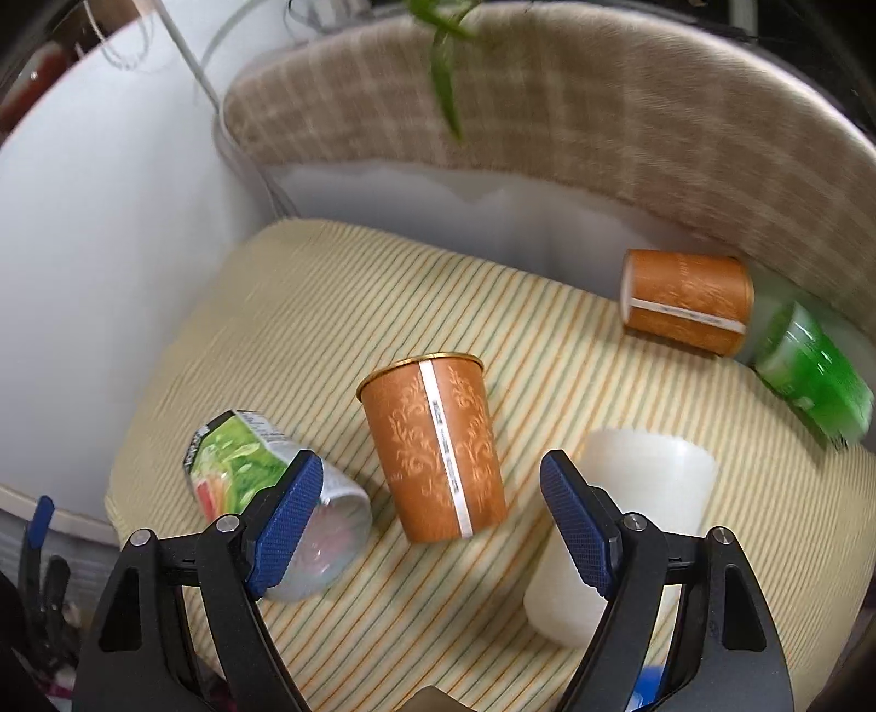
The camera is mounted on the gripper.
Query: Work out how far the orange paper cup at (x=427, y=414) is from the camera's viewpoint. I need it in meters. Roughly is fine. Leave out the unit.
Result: 0.15
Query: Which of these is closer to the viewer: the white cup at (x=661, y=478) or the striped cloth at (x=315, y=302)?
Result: white cup
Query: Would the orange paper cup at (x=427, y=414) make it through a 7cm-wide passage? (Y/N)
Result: Y
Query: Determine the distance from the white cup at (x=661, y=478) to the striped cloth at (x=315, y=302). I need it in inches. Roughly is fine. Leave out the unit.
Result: 11
